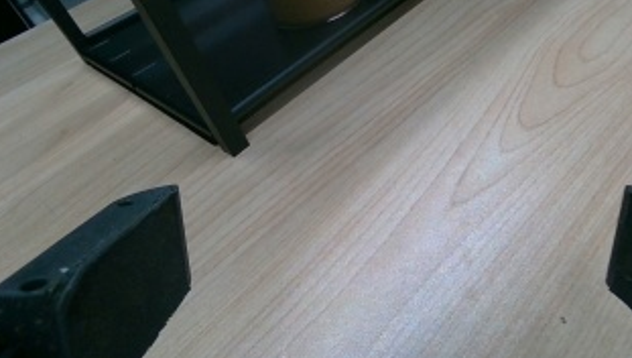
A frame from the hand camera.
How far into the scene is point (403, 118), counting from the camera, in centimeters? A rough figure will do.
18 cm
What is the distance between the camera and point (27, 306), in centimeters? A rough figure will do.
6 cm
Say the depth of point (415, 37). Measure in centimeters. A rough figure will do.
22 cm
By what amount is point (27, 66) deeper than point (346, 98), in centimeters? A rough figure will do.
14 cm
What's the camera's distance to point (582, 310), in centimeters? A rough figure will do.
11 cm
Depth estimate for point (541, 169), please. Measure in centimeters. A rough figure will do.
14 cm
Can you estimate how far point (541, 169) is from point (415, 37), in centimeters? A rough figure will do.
11 cm
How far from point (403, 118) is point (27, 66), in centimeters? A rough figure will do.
30 cm
